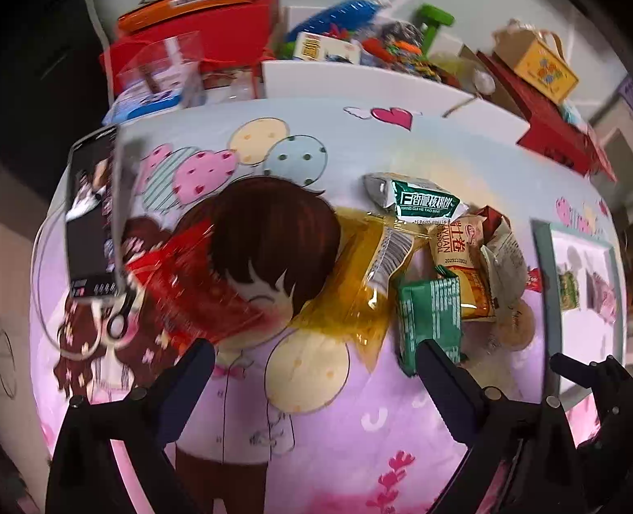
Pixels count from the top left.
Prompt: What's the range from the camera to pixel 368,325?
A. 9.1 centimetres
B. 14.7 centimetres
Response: B. 14.7 centimetres

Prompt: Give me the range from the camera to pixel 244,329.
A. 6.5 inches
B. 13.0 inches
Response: A. 6.5 inches

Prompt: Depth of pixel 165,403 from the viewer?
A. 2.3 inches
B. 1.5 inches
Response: A. 2.3 inches

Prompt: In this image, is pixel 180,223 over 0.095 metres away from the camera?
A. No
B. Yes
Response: B. Yes

